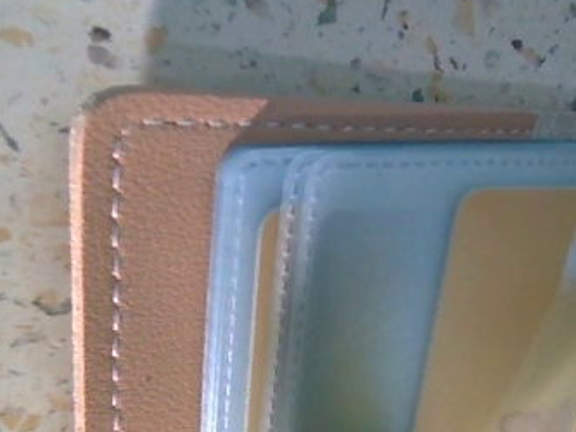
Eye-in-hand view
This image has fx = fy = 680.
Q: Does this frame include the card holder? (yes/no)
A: Yes
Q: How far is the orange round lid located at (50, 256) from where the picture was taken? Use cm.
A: I can't tell, because I don't see any orange round lid.
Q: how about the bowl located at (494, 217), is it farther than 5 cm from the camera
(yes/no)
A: This photo doesn't show any bowl.
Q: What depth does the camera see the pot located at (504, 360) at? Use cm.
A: I don't see any pot in this image.
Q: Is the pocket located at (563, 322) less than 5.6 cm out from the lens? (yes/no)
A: No
